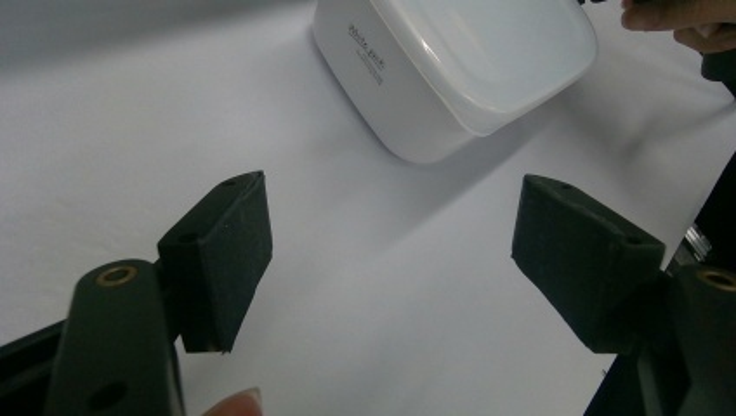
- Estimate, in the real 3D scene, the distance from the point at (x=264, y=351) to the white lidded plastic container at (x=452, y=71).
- 5.0 inches
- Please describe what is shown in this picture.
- A white container with dark lettering on its side rests on a white surface beyond two dark gripper jaws, with parts of a person's hand visible at the edges.
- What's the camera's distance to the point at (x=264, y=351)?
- 5.6 inches
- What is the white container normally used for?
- Storing food or other small items.
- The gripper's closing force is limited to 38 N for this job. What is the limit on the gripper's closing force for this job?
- 38 N.
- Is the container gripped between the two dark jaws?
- No, it is not.
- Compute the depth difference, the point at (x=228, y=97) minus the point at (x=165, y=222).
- 1.1 inches
